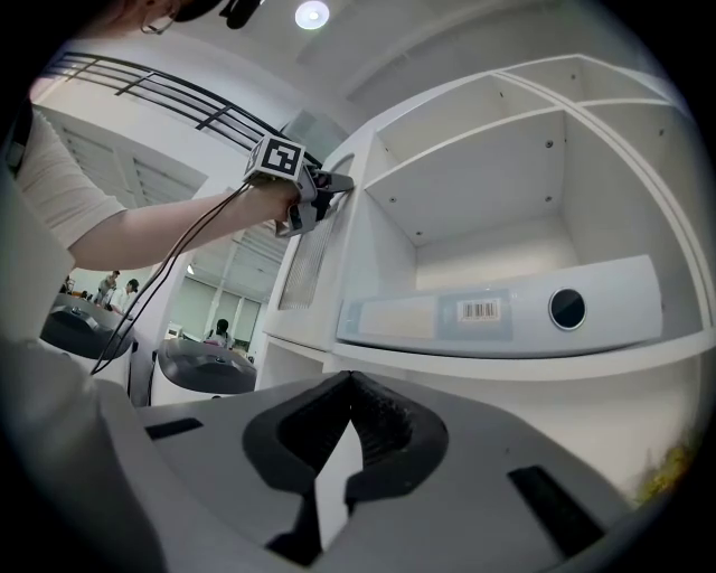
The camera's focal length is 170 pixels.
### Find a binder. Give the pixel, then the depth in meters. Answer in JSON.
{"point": [503, 307], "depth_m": 0.100}

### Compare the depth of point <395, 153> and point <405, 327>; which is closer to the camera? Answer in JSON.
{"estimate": "point <405, 327>"}

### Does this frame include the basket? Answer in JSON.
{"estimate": false}

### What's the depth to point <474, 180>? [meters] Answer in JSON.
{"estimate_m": 0.247}

